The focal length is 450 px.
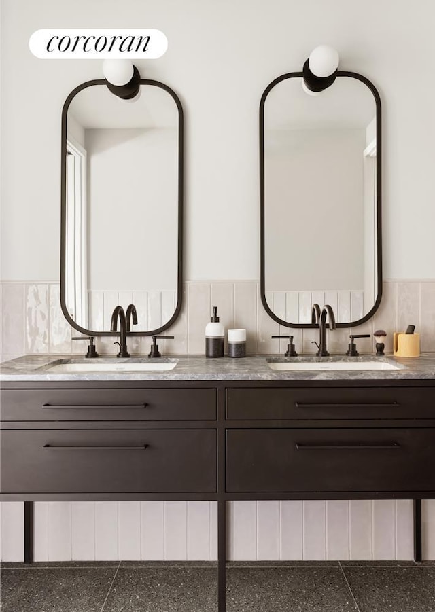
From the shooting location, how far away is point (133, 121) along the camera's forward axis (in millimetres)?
2025

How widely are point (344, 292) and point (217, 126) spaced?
96 cm

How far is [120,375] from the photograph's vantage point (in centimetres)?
154

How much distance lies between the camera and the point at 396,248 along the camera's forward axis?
2.06 meters

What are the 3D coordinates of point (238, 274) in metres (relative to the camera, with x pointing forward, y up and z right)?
(2.06, 0.14, 0.10)

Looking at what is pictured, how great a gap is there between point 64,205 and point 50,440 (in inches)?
41.3

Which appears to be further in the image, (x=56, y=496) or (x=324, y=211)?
(x=324, y=211)

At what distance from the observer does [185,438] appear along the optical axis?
1.53m

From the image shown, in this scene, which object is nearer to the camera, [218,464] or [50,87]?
[218,464]

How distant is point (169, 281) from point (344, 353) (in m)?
0.86

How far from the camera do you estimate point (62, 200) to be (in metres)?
2.03

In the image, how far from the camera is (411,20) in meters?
2.05

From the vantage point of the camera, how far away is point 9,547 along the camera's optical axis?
2029 millimetres

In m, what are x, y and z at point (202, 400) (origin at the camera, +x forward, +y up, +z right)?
(1.53, -0.32, -0.05)

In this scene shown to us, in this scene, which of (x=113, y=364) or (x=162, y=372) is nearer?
(x=162, y=372)

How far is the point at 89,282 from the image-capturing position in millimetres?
2037

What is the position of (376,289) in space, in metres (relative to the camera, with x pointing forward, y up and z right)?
(2.04, 0.07, 0.72)

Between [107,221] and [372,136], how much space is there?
1.27m

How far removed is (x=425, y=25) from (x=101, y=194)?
167 cm

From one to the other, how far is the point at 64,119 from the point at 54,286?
0.76 meters

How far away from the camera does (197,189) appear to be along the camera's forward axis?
6.73ft
